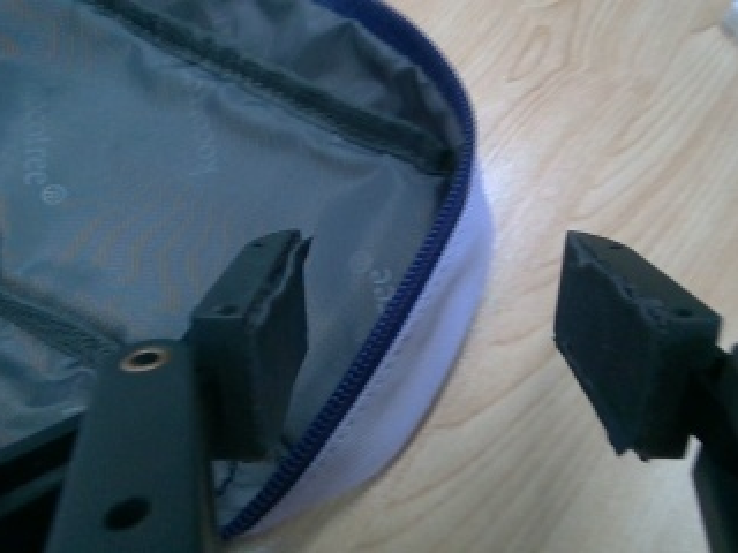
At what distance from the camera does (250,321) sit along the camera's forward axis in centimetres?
7.6

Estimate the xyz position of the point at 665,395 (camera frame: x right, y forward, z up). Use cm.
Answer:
(4.6, 7.4, -1.8)

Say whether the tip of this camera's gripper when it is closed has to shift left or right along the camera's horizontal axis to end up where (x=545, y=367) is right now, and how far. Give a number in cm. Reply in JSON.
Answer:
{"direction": "right", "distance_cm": 3.4}

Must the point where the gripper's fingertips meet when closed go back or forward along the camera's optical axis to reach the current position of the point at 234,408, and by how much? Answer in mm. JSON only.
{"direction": "back", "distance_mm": 33}

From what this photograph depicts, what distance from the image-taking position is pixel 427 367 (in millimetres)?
125

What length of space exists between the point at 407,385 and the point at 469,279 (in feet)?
0.107

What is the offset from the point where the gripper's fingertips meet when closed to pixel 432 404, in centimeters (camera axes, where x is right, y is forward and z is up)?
(0.0, 2.7, -2.9)

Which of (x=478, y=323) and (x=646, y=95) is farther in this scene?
(x=646, y=95)

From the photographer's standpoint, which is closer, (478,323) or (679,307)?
(679,307)

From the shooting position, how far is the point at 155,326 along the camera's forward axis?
140 millimetres

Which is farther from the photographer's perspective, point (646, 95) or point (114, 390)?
point (646, 95)

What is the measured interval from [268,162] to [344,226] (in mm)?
34

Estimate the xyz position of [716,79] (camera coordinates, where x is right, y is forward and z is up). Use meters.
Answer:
(0.141, 0.192, 0.080)

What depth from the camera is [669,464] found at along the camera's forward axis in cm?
13.3

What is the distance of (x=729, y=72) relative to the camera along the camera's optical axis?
194 millimetres

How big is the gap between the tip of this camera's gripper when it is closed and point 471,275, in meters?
0.025

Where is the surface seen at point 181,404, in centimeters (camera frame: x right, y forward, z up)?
(-2.4, 6.6, -1.7)

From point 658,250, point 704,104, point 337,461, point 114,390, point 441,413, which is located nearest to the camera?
point 114,390

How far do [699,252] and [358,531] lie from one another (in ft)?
0.455

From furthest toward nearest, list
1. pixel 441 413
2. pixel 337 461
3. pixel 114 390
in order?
pixel 441 413, pixel 337 461, pixel 114 390

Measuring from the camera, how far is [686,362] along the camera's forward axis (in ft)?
0.238

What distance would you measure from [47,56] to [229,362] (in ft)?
0.541

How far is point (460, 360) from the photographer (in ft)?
0.472

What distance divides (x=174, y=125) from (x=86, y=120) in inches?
1.15

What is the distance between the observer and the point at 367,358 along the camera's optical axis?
4.07 inches

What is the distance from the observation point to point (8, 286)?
14.4cm

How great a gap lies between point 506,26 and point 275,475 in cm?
19.1
